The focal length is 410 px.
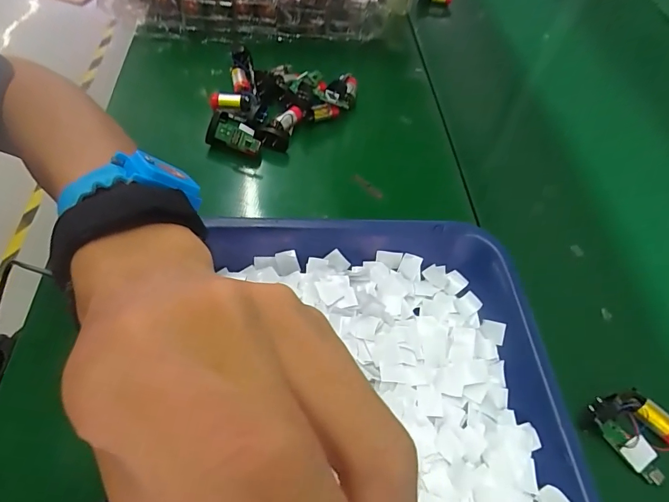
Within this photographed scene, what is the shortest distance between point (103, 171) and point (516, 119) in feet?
3.942

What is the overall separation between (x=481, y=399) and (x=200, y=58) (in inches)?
17.81

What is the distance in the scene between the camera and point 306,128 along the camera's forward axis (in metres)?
0.410

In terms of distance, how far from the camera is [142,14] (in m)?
0.448

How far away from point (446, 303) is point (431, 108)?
336 mm

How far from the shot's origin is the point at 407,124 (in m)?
0.587

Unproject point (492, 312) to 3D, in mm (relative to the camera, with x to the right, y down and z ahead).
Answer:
(114, 44, 292)

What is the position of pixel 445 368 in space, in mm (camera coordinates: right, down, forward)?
(72, 77, 265)

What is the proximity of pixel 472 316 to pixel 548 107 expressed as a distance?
1.055 m

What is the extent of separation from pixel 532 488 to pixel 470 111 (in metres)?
1.076

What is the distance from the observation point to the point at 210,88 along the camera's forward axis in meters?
0.487

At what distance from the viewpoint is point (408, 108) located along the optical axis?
1.810ft

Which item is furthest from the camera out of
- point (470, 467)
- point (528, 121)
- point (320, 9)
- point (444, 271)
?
point (528, 121)

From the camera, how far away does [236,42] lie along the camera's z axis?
475mm

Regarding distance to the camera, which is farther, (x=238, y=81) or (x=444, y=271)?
(x=238, y=81)

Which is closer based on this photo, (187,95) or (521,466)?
(521,466)

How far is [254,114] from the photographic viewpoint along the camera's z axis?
398 millimetres

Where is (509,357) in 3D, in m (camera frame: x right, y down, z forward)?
(0.117, 0.071, 0.272)

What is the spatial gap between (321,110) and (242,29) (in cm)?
15.3

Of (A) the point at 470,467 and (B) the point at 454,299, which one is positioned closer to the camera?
(A) the point at 470,467

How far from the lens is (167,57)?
47.7 centimetres

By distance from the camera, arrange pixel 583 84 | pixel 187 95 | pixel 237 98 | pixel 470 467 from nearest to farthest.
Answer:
pixel 470 467 < pixel 237 98 < pixel 187 95 < pixel 583 84

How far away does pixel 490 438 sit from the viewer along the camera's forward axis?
0.240 m
